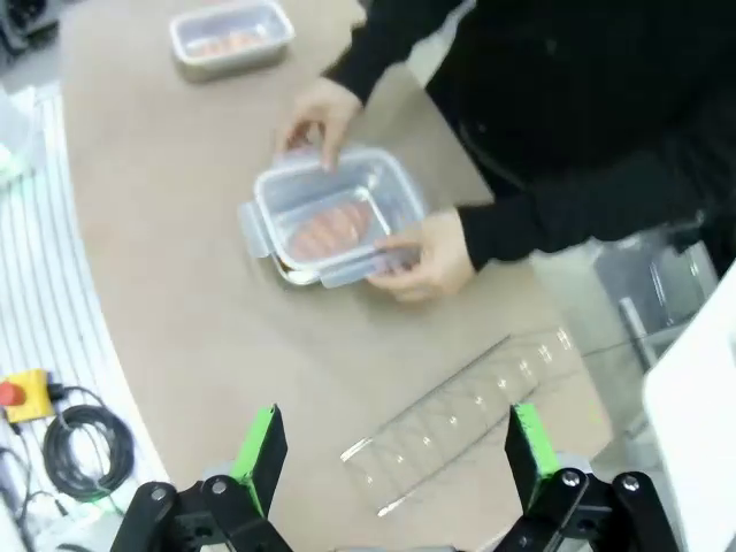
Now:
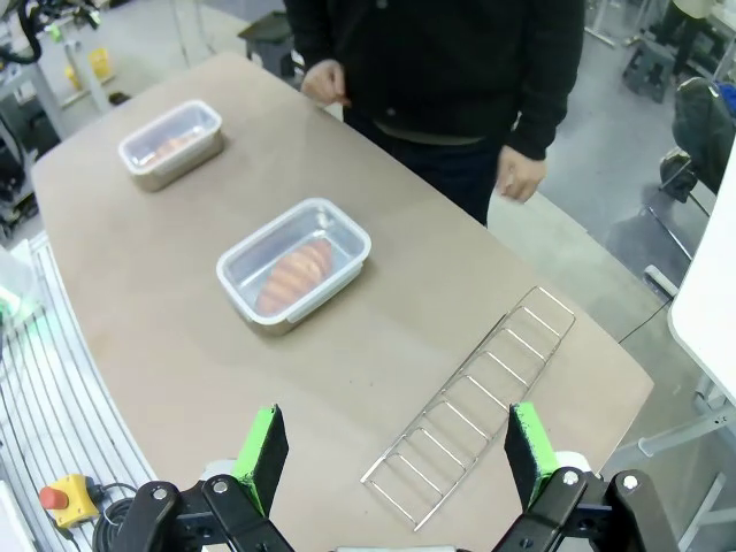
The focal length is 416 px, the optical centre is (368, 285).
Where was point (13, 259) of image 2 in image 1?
[13, 107]
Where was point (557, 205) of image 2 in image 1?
hidden
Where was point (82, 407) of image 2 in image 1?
[55, 293]
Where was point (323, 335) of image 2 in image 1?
[342, 301]
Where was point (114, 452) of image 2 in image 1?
[81, 350]
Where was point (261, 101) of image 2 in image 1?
[335, 20]
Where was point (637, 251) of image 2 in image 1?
[619, 279]
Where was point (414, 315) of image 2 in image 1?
[433, 308]
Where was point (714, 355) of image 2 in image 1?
[667, 429]
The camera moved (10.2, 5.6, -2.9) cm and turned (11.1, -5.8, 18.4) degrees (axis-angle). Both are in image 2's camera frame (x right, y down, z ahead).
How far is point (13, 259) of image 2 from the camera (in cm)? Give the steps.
Same point in image 1: (13, 107)
Lens distortion: too large to triangulate
Estimated depth ≈ 69.1 cm
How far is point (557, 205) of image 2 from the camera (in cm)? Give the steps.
Same point in image 1: hidden, so can't triangulate
Estimated depth ≈ 188.2 cm
